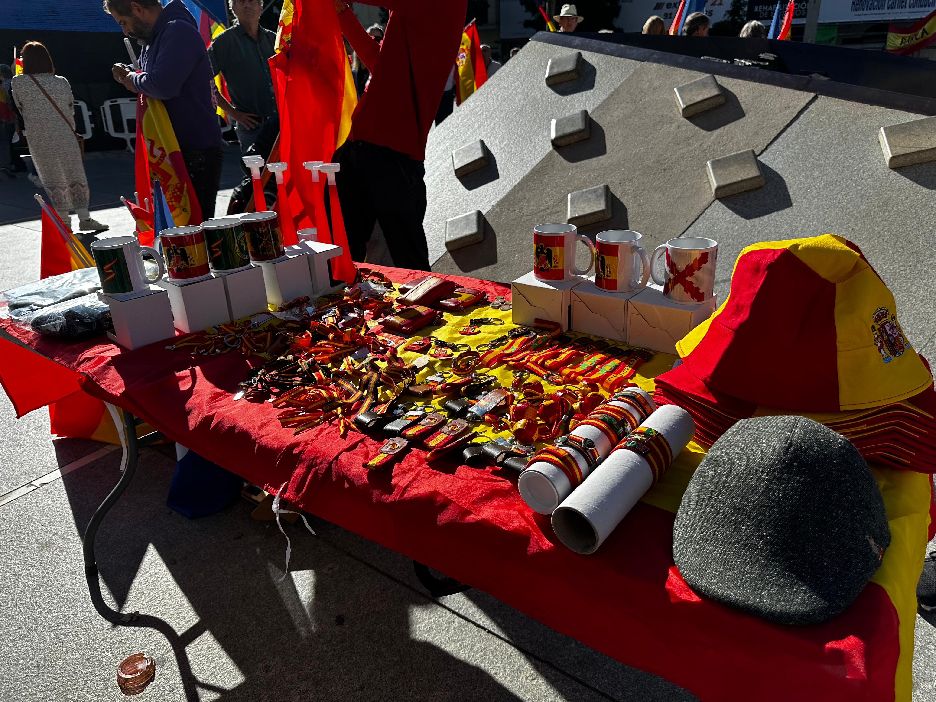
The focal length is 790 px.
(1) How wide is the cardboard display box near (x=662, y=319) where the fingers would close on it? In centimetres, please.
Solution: 11 centimetres
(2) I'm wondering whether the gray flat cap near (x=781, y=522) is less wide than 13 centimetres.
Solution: no
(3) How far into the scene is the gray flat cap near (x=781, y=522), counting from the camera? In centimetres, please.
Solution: 76 centimetres
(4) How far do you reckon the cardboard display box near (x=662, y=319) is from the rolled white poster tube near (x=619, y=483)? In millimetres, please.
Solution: 419 millimetres
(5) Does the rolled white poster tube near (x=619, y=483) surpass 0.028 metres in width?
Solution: yes
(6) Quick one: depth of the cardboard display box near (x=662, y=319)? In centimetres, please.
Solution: 121 centimetres
